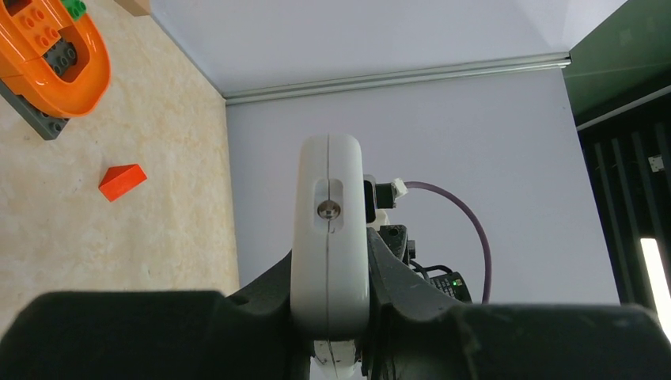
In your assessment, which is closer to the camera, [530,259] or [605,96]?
[530,259]

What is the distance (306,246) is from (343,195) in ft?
0.051

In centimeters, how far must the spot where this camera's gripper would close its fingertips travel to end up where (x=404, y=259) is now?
14.2

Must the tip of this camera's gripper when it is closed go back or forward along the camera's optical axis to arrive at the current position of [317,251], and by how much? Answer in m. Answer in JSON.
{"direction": "back", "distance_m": 0.071}

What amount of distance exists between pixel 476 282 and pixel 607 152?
80.37 inches

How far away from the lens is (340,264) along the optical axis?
0.077 metres

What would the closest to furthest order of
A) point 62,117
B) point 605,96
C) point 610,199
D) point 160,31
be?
1. point 62,117
2. point 160,31
3. point 605,96
4. point 610,199

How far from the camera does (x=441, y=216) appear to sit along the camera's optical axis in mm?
884

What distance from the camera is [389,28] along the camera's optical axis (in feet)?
2.418

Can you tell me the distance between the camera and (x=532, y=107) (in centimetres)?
92.9

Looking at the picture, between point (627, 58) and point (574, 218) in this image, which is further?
point (627, 58)

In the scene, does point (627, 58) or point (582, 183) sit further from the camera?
point (627, 58)

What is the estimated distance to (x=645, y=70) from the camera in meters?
1.668

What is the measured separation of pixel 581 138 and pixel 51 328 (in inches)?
113.34

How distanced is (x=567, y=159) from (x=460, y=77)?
36.2 cm

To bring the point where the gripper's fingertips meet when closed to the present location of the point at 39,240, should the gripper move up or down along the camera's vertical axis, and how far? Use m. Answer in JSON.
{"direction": "down", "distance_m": 0.025}

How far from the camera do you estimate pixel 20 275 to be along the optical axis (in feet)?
0.915

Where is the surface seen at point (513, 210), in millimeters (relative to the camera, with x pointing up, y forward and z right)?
(-52, 887, 451)

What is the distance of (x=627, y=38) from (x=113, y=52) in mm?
2035

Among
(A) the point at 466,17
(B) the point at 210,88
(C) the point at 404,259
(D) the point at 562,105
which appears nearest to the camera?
(C) the point at 404,259

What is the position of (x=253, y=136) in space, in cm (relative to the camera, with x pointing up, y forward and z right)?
(14.5, 92.6, -23.7)

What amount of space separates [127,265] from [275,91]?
62.9cm

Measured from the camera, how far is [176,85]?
1.989 feet

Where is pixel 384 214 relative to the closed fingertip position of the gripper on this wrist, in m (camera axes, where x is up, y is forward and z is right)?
(-0.004, 0.171, 0.040)

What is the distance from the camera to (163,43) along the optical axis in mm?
579

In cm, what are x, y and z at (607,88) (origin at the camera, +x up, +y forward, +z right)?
(55.8, 185.1, 145.9)

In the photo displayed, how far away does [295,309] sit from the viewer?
0.076 meters
